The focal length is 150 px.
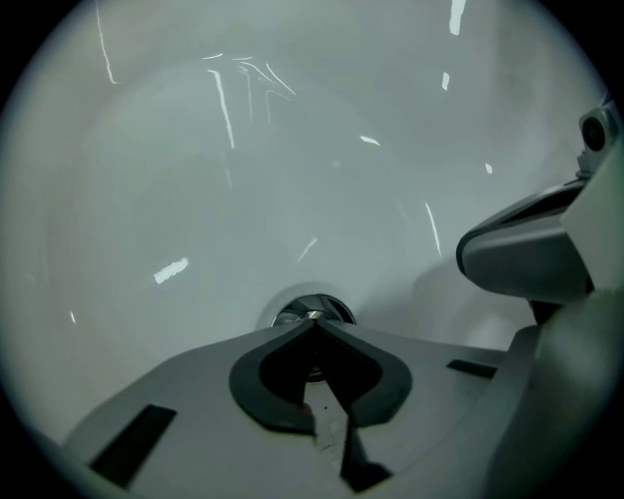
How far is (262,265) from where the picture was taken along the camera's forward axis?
0.111 meters

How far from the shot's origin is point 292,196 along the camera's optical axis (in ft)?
0.408

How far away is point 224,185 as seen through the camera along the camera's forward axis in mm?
114

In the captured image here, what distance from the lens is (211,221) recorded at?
0.107 m

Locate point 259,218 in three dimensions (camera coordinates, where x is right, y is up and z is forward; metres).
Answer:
(-0.042, 0.025, 0.115)

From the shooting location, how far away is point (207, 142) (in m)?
0.119

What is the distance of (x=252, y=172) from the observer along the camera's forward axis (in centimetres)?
12.1

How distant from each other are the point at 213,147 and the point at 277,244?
0.407ft

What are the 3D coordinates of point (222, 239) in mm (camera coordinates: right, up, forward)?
(-70, 8, 107)

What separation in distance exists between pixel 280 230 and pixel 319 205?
41 millimetres

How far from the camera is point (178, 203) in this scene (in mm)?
105

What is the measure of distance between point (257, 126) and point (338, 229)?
14.6 cm

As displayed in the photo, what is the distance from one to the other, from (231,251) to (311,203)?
3.02 inches

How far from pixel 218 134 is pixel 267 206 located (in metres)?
0.109

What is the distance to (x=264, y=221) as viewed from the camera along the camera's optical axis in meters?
0.115

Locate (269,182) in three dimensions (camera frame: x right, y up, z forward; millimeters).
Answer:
(-38, 59, 123)

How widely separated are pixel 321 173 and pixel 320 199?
2.9 cm

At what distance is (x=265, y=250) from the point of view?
11.2cm
